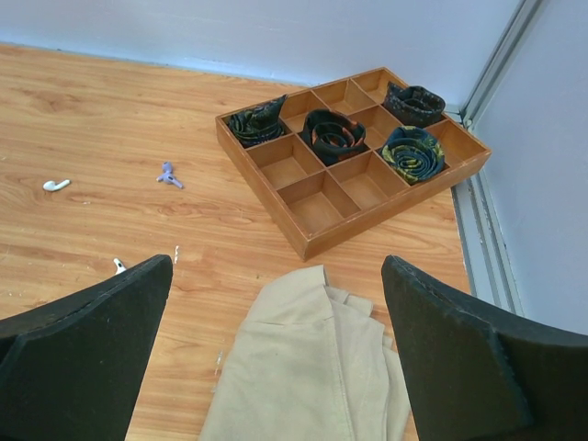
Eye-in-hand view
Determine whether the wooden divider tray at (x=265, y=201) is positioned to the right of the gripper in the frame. no
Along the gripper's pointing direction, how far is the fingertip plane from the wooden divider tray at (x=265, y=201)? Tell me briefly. Roughly 25.8 centimeters ahead of the tips.
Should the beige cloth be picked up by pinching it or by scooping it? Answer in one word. Pinching
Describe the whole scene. A wooden work surface sits against pale walls, with a metal strip running along the right side. A divided wooden tray near the back holds several rolled dark fabric items, and some of its compartments are empty. A beige cloth lies in front between two black gripper jaws, and a few small white and blue objects are scattered on the left.
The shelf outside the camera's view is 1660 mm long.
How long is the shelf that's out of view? 1660 mm
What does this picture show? A gripper's two dark jaws are over a wooden surface with a folded beige cloth, a divided wooden tray holding rolled dark fabric items, and a few small white and blue objects.
